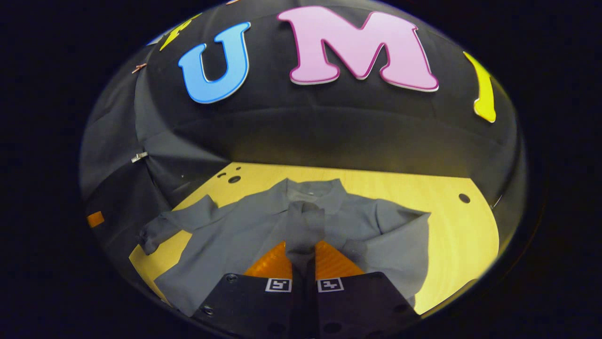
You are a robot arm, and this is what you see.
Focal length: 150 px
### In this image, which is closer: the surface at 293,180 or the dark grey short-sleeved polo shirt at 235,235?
the dark grey short-sleeved polo shirt at 235,235

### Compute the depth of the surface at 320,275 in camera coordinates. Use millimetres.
The surface at 320,275 sits about 73 mm away.

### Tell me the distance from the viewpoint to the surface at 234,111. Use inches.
Close to 16.4 in.

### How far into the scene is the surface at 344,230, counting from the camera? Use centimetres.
Somewhere near 29.7 cm.

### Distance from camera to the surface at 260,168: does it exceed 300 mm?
yes

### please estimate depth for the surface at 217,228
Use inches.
Depth: 12.3 in.

